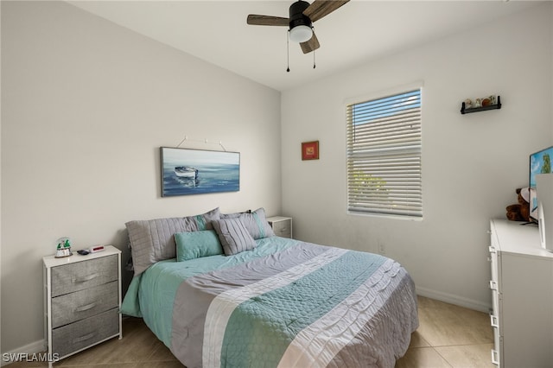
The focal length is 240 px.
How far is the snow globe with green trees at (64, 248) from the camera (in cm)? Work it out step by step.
Edges: (63, 237), (63, 257)
Actual size ≈ 16.3 cm
Size in the image = 257 - 237 = 20 px
Depth = focal length * actual size / size in the image = 240 * 16.3 / 20 = 195.6 cm
